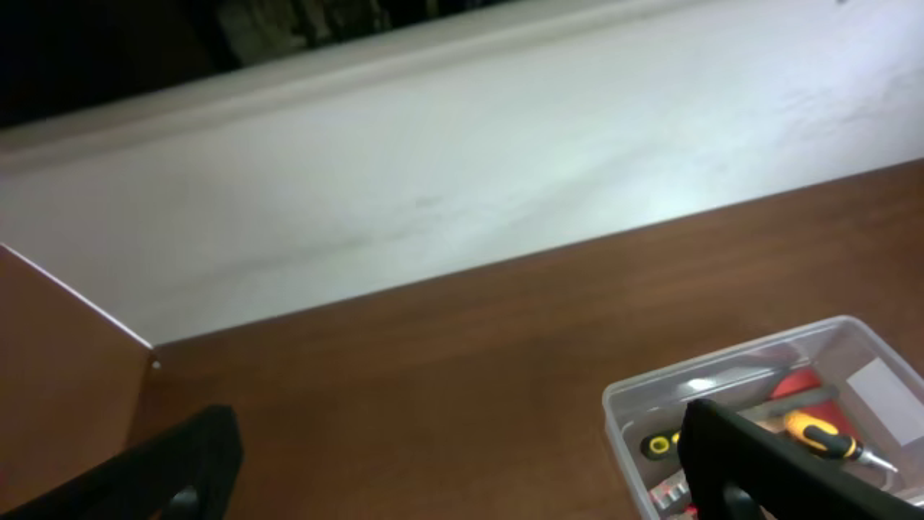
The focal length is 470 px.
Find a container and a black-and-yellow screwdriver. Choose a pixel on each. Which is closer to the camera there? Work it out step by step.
Container: pixel (732, 376), depth ~ 57.7 cm
Black-and-yellow screwdriver: pixel (832, 445), depth ~ 51.5 cm
Depths: 51.5 < 57.7
Closer: black-and-yellow screwdriver
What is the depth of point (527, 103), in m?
0.566
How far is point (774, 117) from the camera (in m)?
0.655
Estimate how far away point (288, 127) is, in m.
0.536
